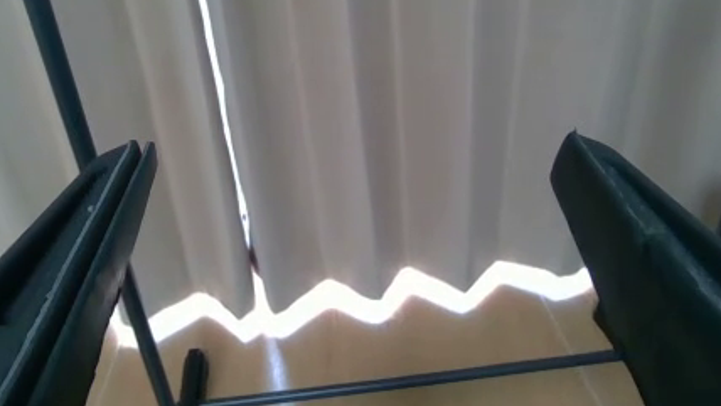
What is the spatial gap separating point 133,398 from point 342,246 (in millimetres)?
445

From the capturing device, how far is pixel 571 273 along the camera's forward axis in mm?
1099

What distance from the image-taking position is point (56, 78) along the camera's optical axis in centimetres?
50.5

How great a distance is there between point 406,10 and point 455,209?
1.137 ft

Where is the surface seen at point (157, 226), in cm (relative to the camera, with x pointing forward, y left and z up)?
(98.4, 36.7, -4.1)

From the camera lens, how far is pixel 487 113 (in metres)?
0.890

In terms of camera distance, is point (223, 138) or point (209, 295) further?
point (209, 295)

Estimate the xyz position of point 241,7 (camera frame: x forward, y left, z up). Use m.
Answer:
(0.769, 0.169, 0.277)

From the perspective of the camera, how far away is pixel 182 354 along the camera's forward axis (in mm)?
1024

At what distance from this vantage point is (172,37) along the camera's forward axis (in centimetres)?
77.9

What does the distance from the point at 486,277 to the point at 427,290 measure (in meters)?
0.114

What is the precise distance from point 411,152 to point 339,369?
15.63 inches

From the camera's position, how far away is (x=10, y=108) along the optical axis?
82.5 centimetres

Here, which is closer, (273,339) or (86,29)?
(86,29)

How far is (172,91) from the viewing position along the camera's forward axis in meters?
0.837

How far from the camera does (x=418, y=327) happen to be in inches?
41.59

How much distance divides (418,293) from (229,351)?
371 millimetres

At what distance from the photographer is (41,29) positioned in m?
0.478

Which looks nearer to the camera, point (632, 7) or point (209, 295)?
point (632, 7)

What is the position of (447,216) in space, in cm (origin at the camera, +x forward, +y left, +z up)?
(99.1, -14.5, -2.0)

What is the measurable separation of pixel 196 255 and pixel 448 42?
586 millimetres
